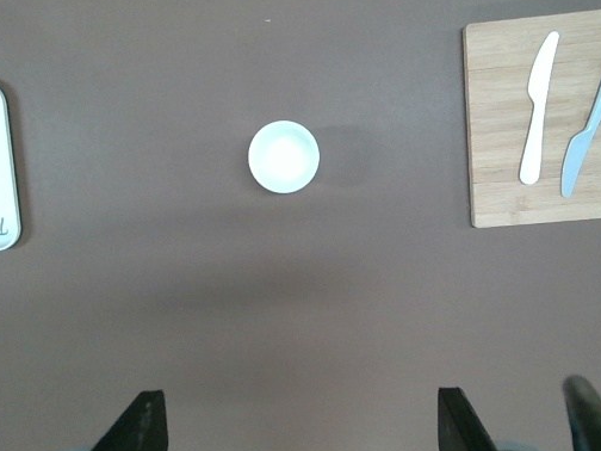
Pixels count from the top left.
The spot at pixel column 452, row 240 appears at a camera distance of 567 millimetres.
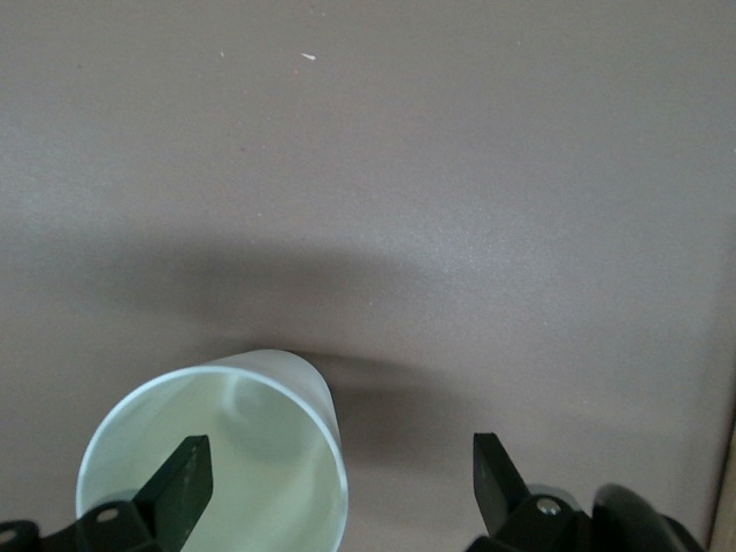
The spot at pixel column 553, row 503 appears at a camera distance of 103 millimetres.
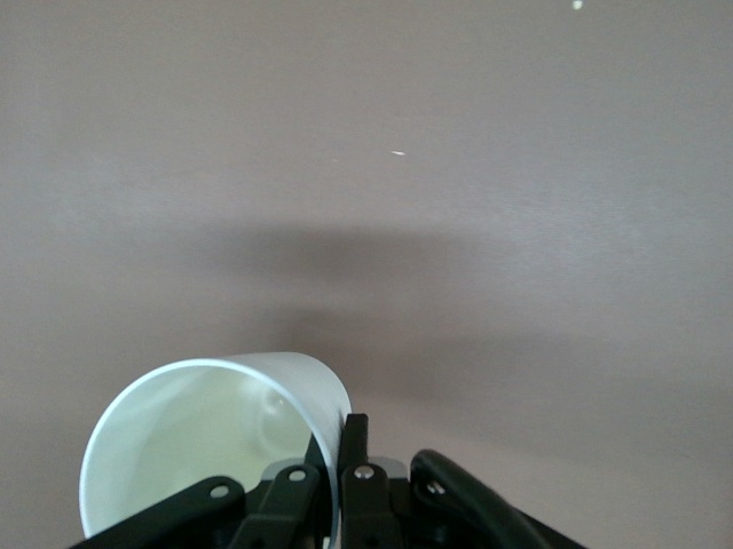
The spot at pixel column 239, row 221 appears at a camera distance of 287 millimetres.
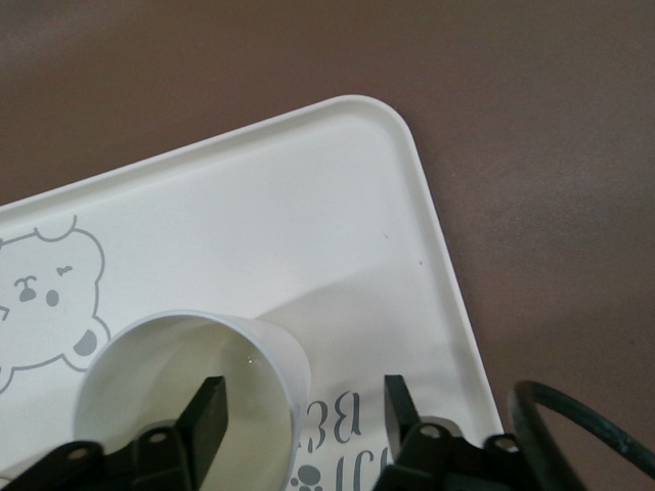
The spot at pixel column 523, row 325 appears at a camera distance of 195 millimetres.
